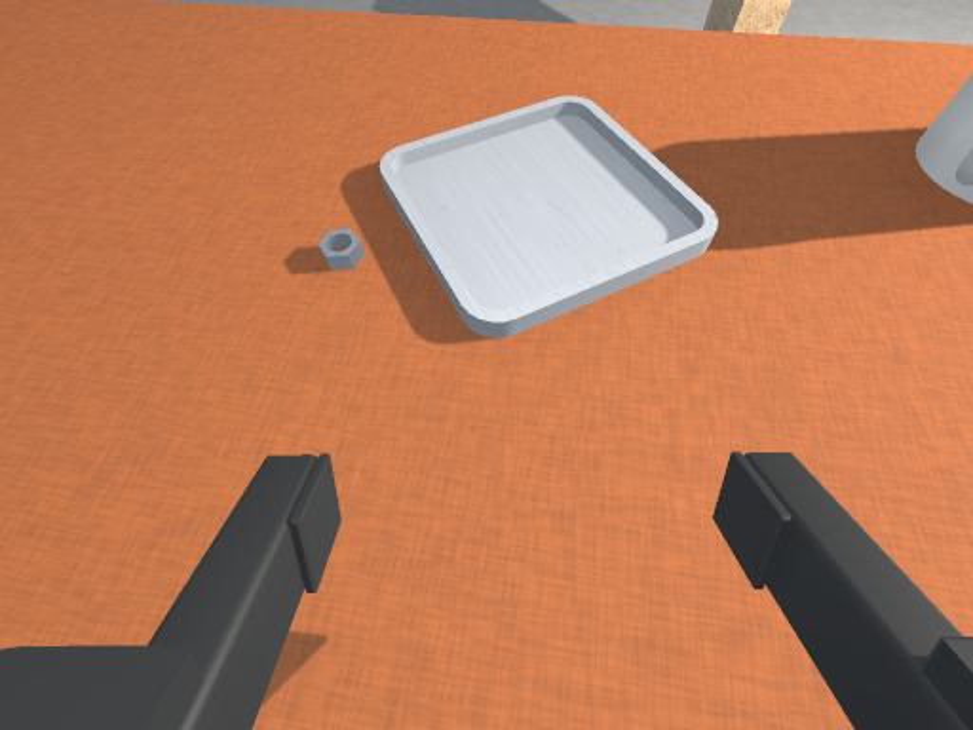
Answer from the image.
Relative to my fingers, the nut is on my left.
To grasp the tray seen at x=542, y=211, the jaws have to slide right.
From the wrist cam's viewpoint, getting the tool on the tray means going up.
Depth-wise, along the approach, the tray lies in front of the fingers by six inches.
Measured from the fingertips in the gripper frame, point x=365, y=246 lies two inches left, one inch up and six inches forward.
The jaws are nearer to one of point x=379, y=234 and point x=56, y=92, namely point x=379, y=234.
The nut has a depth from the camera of eight inches.
